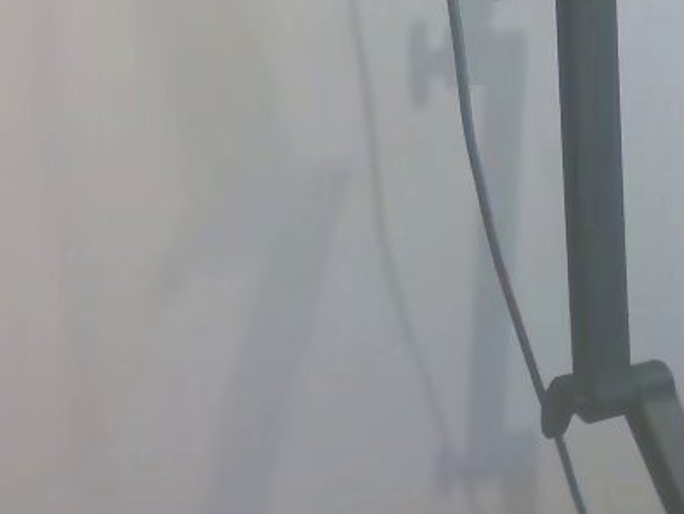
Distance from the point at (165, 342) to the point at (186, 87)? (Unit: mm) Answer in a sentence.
I get 143 millimetres.
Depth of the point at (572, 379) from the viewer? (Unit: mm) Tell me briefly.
Maybe 544 millimetres.
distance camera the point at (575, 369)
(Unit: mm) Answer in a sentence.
I'd say 544 millimetres.
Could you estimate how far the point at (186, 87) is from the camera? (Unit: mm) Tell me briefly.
550 millimetres, roughly.
